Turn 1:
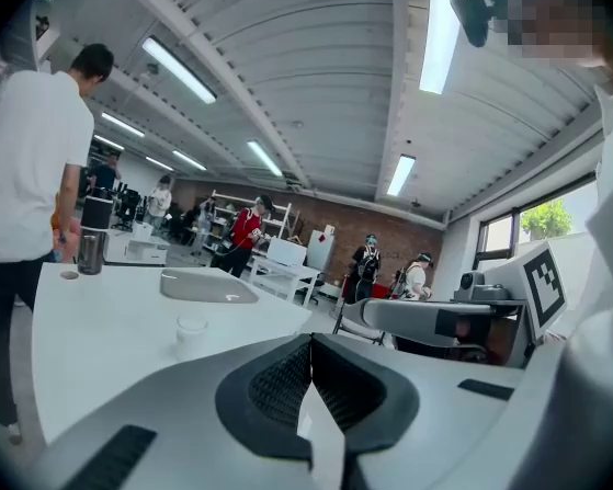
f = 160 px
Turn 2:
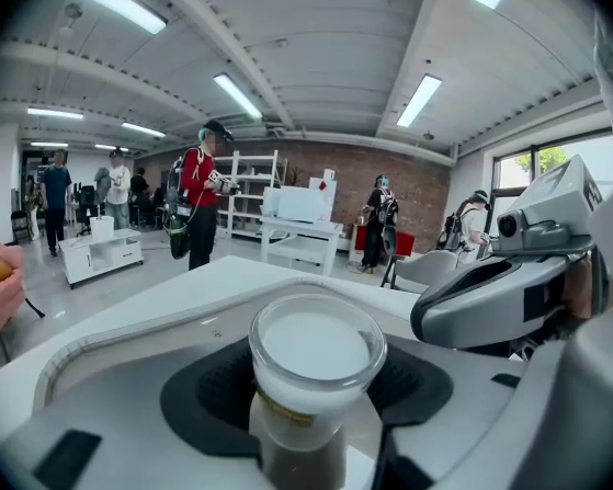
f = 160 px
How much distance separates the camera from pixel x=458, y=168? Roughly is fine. 2.7 m
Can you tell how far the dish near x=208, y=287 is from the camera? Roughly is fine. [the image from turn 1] 0.6 m
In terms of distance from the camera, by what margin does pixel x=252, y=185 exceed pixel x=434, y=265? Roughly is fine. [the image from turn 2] 3.0 m
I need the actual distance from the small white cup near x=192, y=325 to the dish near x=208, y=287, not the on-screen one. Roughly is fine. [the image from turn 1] 0.4 m
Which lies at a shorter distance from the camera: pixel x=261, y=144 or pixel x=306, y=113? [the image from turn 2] pixel x=306, y=113
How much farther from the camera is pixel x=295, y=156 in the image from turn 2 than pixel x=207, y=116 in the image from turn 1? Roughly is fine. 1.1 m
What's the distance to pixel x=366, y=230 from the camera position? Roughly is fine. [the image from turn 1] 4.1 m
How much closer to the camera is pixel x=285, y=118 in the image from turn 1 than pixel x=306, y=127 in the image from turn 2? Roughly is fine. 1.2 m
